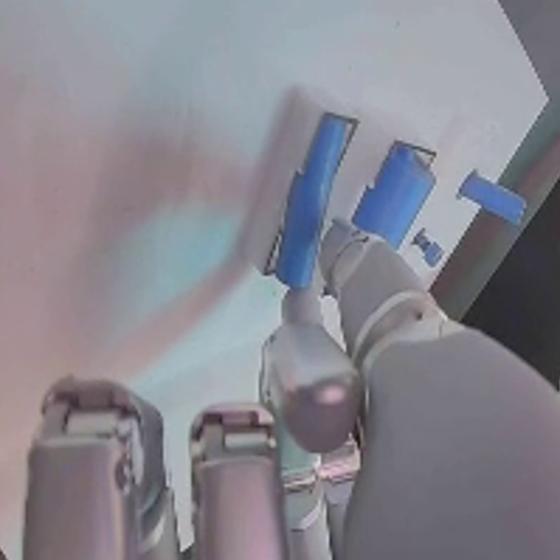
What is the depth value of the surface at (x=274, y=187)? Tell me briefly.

In this image, the depth of the surface at (x=274, y=187) is roughly 14 centimetres.

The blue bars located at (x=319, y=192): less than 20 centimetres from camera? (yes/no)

Yes

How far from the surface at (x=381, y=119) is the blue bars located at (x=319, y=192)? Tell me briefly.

Straight-line distance, the blue bars located at (x=319, y=192) to the surface at (x=381, y=119): 5 centimetres.

